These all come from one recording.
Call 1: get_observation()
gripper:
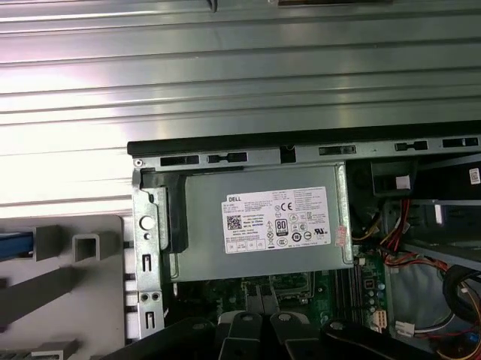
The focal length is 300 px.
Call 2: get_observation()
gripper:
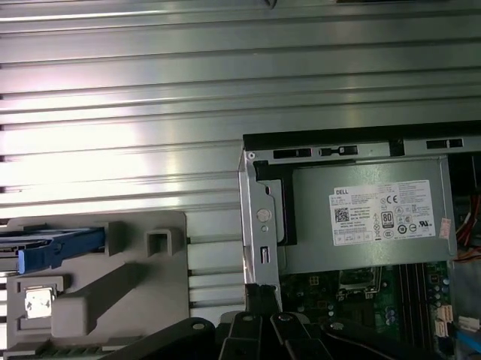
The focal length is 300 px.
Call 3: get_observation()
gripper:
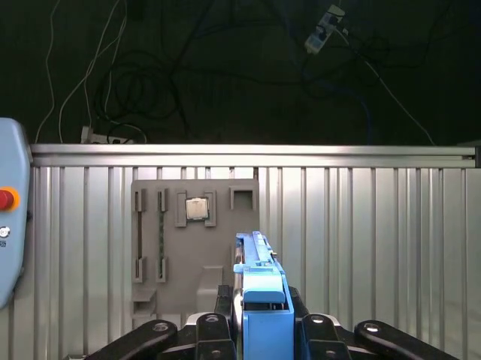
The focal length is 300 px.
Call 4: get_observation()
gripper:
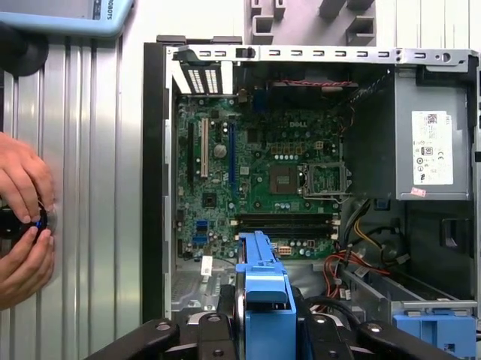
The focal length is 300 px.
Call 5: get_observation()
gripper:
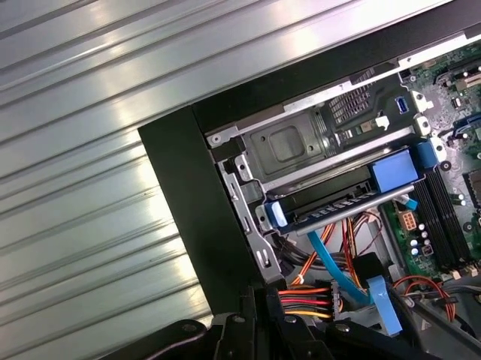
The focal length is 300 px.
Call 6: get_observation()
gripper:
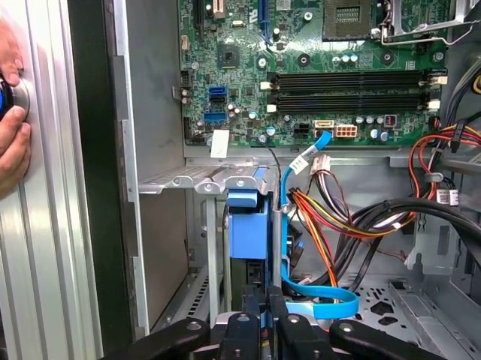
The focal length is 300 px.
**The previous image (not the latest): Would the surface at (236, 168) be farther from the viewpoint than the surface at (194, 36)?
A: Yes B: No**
B

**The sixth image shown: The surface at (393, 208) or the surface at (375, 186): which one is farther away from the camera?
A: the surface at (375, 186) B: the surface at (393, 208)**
A

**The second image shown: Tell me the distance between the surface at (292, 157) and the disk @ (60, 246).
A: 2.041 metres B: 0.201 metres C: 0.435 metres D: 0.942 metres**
B

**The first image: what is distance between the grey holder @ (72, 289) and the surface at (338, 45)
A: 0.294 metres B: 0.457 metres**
B

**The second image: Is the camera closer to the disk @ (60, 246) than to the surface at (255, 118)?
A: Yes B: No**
A

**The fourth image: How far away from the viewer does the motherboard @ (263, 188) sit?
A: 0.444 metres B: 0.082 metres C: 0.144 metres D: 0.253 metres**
A

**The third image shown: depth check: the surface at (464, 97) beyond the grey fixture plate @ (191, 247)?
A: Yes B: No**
A

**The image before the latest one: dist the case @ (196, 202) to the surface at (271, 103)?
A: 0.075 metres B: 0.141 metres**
A

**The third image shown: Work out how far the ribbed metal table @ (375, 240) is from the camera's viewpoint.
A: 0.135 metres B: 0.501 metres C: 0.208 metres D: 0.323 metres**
B

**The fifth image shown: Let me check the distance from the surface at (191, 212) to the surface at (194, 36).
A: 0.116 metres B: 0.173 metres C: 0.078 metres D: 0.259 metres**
D

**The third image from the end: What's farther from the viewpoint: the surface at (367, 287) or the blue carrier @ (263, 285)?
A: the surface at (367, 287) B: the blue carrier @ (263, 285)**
A

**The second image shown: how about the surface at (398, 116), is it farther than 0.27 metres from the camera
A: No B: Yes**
B

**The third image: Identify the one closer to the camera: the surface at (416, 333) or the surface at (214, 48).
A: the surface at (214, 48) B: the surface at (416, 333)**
B

